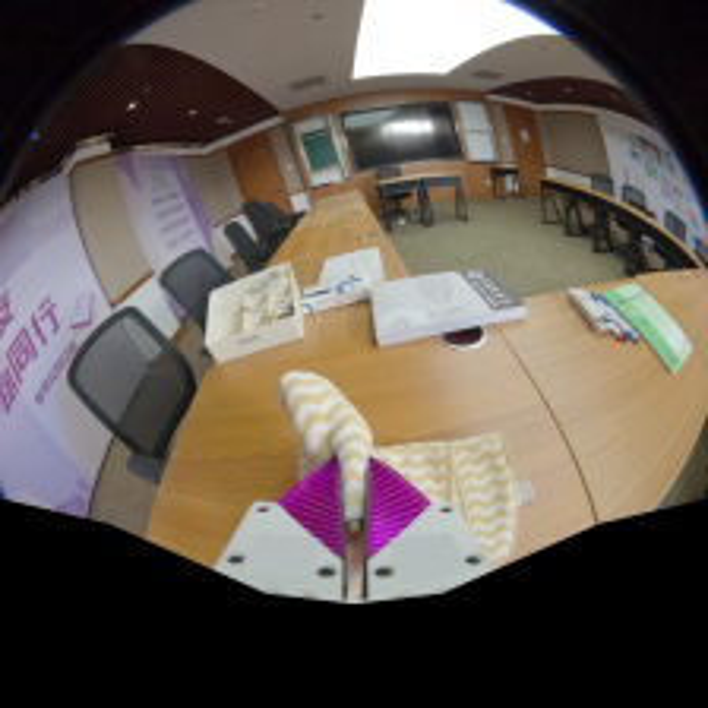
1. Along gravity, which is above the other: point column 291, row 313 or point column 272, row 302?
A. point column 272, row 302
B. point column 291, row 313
A
